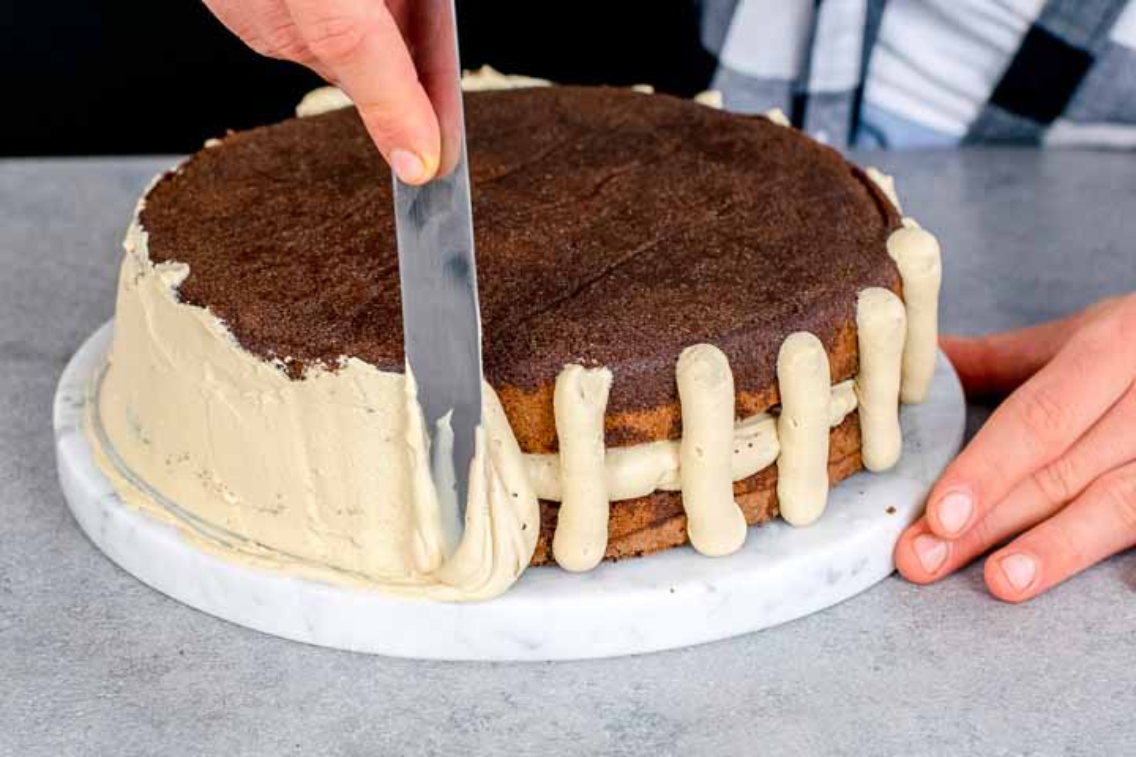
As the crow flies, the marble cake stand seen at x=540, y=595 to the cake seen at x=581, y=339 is 8.0cm.
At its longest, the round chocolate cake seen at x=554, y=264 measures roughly 25.2cm.
